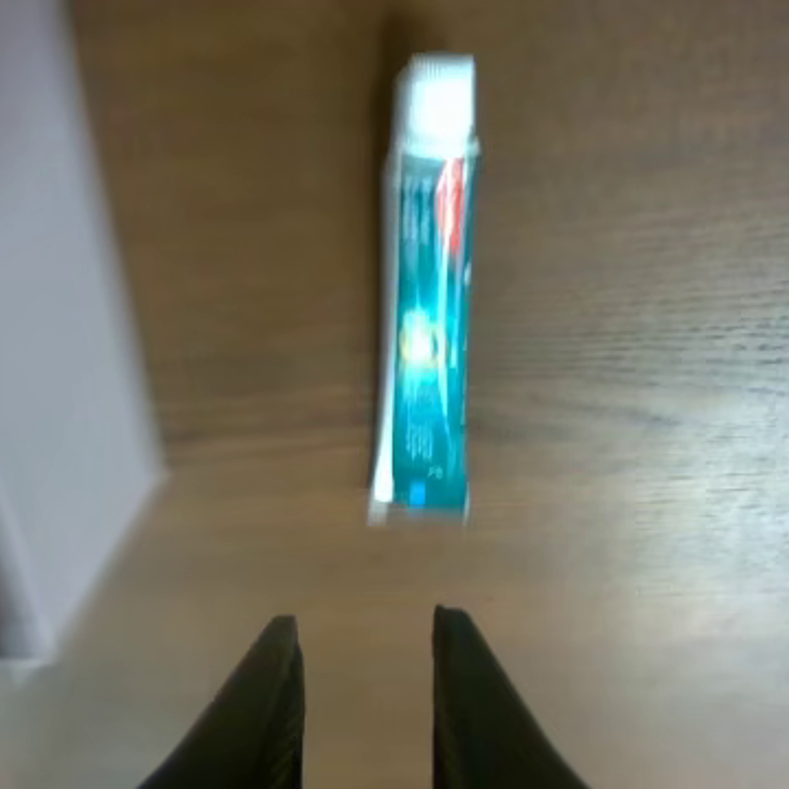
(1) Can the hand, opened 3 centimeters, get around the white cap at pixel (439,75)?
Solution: yes
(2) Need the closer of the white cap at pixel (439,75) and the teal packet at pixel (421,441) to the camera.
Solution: the white cap
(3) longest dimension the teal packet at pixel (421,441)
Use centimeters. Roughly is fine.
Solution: ~15 centimeters
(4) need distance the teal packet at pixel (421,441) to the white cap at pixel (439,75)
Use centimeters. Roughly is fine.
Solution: ~12 centimeters
